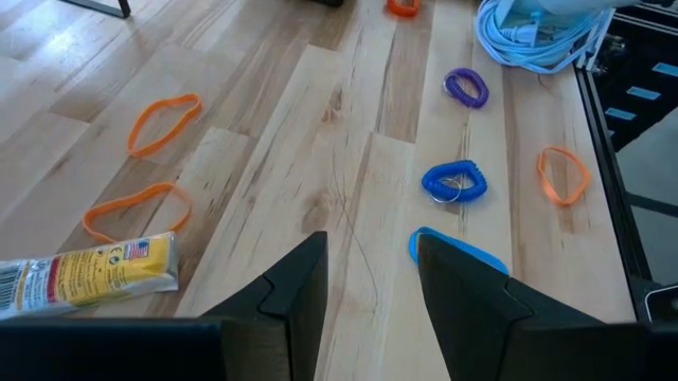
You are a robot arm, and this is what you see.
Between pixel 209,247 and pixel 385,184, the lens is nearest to pixel 209,247.
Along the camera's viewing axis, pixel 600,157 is 34.1 centimetres out.
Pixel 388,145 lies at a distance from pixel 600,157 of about 22.0 centimetres.
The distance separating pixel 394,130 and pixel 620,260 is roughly 21.6 centimetres.
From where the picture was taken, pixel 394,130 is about 32.1 centimetres away.
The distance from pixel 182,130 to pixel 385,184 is 17.5 centimetres.
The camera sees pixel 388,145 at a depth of 31.0 centimetres.
